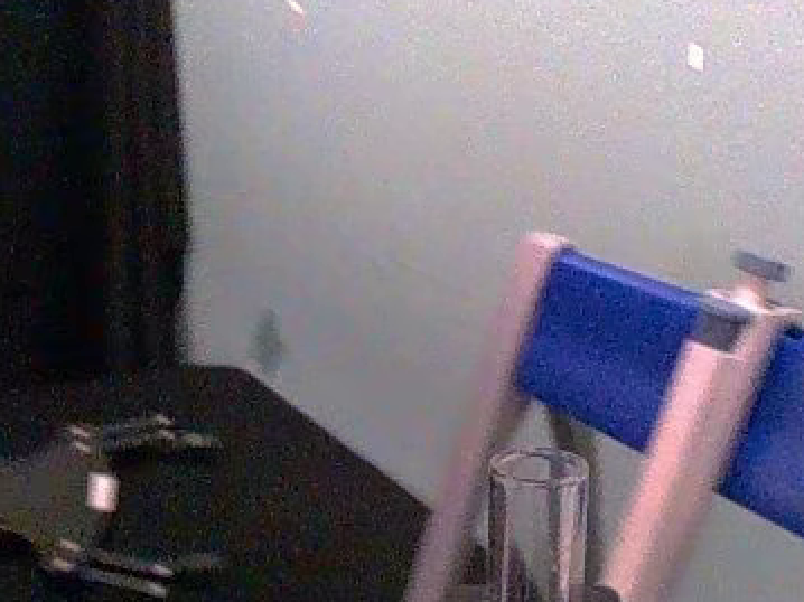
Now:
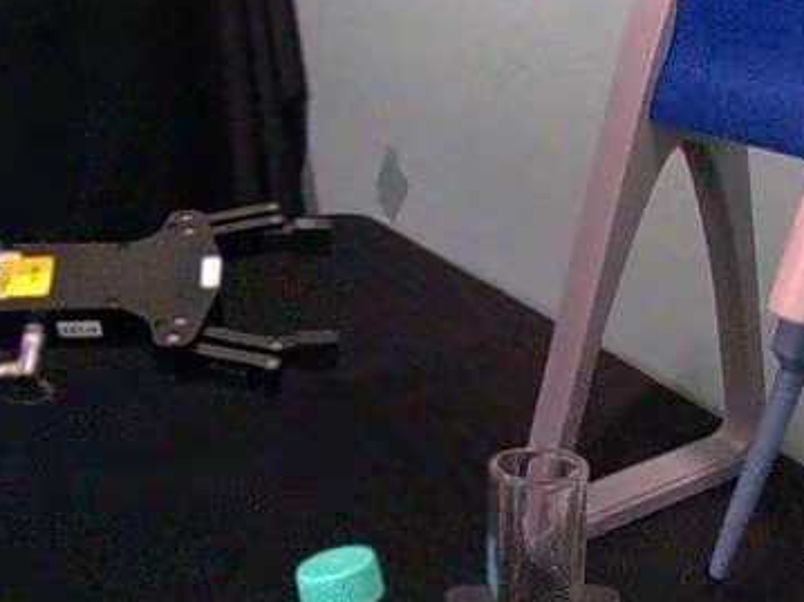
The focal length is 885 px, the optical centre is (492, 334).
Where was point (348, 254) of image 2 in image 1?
[227, 418]
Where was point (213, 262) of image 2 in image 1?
[103, 481]
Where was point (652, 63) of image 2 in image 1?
[517, 342]
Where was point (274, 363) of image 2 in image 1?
[163, 590]
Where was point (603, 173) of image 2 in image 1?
[471, 427]
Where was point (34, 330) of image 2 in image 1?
out of view
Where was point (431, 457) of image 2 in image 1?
out of view
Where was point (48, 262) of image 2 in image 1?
out of view
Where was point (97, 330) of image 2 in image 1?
out of view
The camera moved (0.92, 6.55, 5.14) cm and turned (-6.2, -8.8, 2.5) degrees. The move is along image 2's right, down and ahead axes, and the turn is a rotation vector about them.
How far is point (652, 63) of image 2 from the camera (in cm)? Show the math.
Match in image 1: (517, 342)
Lens distortion: small
Corrected for the turn = (517, 342) rotated by (6.2, 8.8, -2.5) degrees = (653, 241)
Shift in y = 241 - 63 = 178 px
Pixels from centre = 241 - 334 = -93 px
Depth = (focal length * move down - pixels from centre * move ahead) / shift = (885 * 6.55 - (-93) * 5.14) / 178 = (5796.75 - (-478.02)) / 178 = 6274.77 / 178 = 35.3 cm
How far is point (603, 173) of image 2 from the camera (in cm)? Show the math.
Match in image 1: (471, 427)
Lens distortion: small
Corrected for the turn = (471, 427) rotated by (6.2, 8.8, -2.5) degrees = (609, 329)
Shift in y = 329 - 173 = 156 px
Pixels from centre = 329 - 334 = -5 px
Depth = (focal length * move down - pixels from centre * move ahead) / shift = (885 * 6.55 - (-5) * 5.14) / 156 = (5796.75 - (-25.7)) / 156 = 5822.45 / 156 = 37.3 cm
